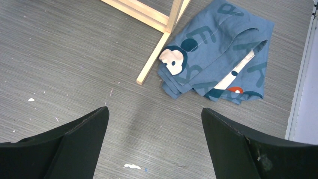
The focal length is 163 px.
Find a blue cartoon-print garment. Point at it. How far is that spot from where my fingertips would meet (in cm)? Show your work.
Where the fingertips would meet: pixel (153, 111), depth ≈ 14.9 cm
Blue cartoon-print garment: pixel (221, 56), depth ≈ 33.1 cm
Forward = object depth - fingertip depth = 33.1 - 14.9 = 18.2 cm
Right of the fingertips ≈ 13.6 cm
Down from the fingertips ≈ -9.1 cm
Distance = √(forward² + right² + down²) = √(18.2² + 13.6² + (-9.1)²) = 24.5 cm
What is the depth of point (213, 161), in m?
0.119
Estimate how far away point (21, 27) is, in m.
0.340
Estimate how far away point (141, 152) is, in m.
0.312
